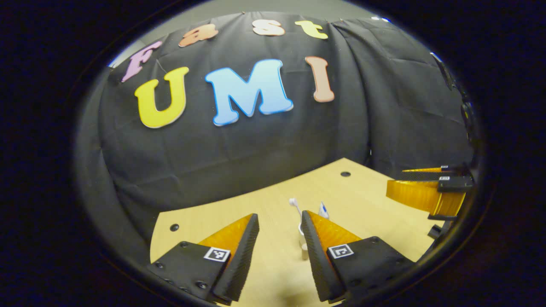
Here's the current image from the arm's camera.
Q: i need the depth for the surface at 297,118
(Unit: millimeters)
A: 660 mm
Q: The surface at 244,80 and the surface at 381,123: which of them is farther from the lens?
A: The surface at 381,123
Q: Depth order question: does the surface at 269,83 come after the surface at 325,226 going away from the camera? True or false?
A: True
